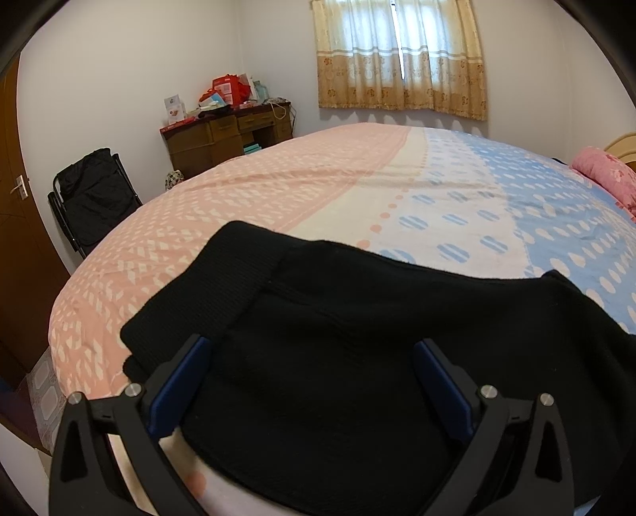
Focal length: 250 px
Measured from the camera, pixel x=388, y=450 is seven centimetres away.
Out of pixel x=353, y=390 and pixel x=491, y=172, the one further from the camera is pixel x=491, y=172.
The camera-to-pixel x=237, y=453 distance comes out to seven centimetres.
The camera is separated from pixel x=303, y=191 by twenty-nine centimetres.
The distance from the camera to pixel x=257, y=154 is fifty-two centimetres.
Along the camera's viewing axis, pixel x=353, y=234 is twenty-one centimetres out.
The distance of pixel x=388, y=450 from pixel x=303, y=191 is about twenty-eight centimetres.
